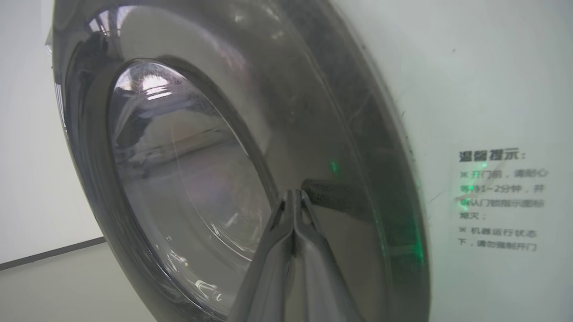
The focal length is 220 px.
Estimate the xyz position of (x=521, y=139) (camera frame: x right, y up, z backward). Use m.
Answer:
(0.075, 0.007, -0.067)

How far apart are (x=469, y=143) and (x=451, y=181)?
0.049 ft

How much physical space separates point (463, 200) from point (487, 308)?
5.0 cm

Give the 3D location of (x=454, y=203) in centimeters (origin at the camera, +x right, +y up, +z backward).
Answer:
(6.4, -1.6, -8.2)

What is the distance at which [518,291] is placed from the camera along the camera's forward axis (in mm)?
79

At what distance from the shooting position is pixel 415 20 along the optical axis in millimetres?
73

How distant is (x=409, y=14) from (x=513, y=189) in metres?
0.069

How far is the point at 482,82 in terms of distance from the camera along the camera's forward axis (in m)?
0.068

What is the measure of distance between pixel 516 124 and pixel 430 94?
1.06 inches

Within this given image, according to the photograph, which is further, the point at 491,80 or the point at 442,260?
the point at 442,260

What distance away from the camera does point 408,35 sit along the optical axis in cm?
7.5

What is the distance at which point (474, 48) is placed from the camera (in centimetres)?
6.7

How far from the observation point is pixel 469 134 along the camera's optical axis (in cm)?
7.4

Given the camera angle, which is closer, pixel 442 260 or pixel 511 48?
pixel 511 48

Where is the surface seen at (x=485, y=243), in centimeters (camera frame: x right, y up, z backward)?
(7.5, -3.1, -8.0)

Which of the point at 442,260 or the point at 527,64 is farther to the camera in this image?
the point at 442,260

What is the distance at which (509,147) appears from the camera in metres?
0.069

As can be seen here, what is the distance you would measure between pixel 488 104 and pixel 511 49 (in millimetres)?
17

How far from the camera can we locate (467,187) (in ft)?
0.257

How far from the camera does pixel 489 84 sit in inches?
2.66
